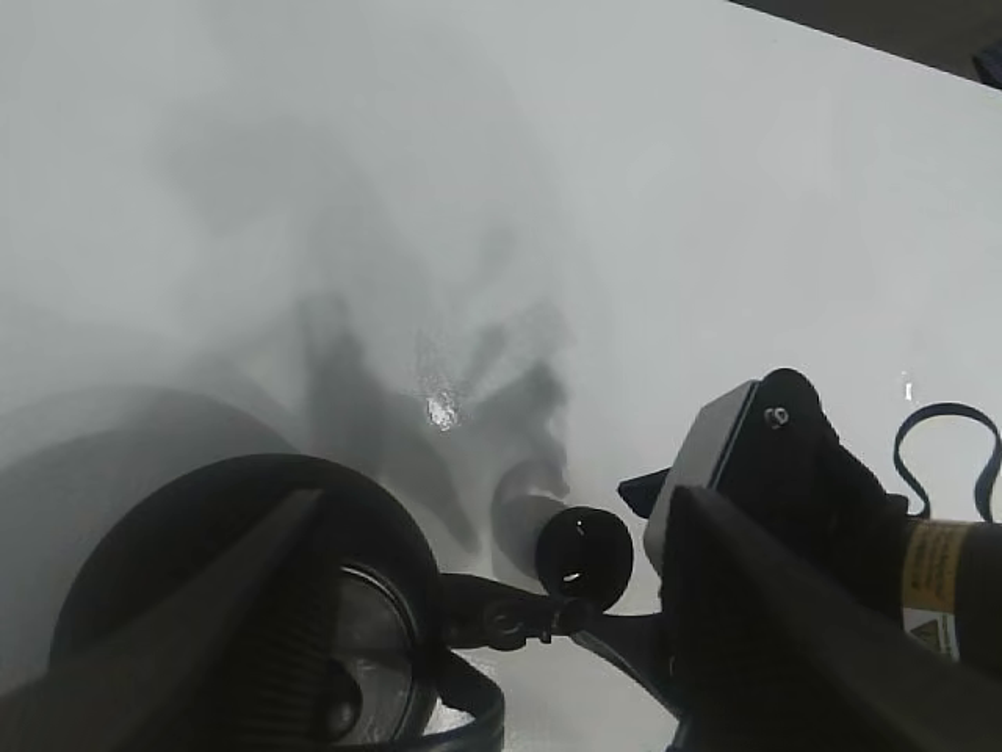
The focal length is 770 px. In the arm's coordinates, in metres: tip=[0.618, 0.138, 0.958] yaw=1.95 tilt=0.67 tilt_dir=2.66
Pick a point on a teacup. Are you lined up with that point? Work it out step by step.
Teacup: at (584, 553)
Spot straight below the gripper: (194, 442)
Error right in the image ≈ 0.180 m
Error up in the image ≈ -0.057 m
Image right, in the arm's axes = (cos(yaw), sin(yaw)) = (cos(1.95), sin(1.95)) = (-0.370, 0.929)
Image up, in the arm's axes = (-sin(yaw), cos(yaw)) = (-0.929, -0.370)
Move = error right × image right + error up × image up = 0.180 × (-0.370, 0.929) + (-0.057) × (-0.929, -0.370) = (-0.014, 0.188) m
Goal = tip + move = (0.618, 0.138) + (-0.014, 0.188) = (0.604, 0.326) m
Length of the move = √((-0.014)² + 0.188²) = 0.189 m
Lined up (within 0.02 m)? 0.189 ≥ 0.02, so no
